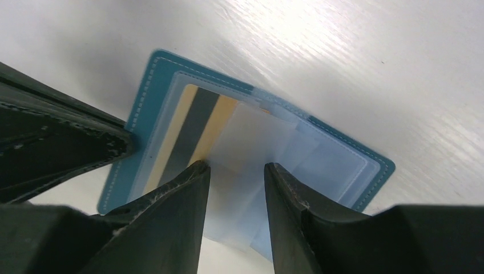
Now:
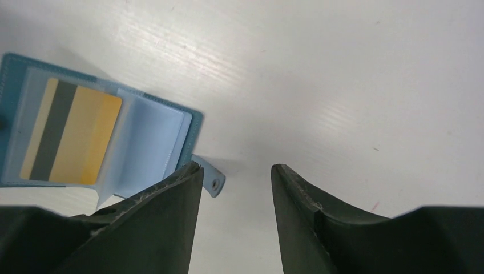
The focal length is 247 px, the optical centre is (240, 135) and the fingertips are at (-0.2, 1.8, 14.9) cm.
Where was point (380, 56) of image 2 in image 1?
out of view
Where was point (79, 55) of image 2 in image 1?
[240, 55]
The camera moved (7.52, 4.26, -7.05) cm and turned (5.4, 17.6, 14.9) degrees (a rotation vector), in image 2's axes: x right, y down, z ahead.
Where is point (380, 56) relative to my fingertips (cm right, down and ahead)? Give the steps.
In image 1: out of view, so can't triangulate
Depth by eye ≈ 24.7 cm
Right of the camera ≈ 14.3 cm
Down from the camera ≈ -8.1 cm
Offset = (right, down, depth) − fingertips = (14.3, -8.1, 24.7) − (-0.2, 1.8, 14.9) = (14.5, -9.9, 9.8) cm
If I closed now, would that point be between the fingertips? no
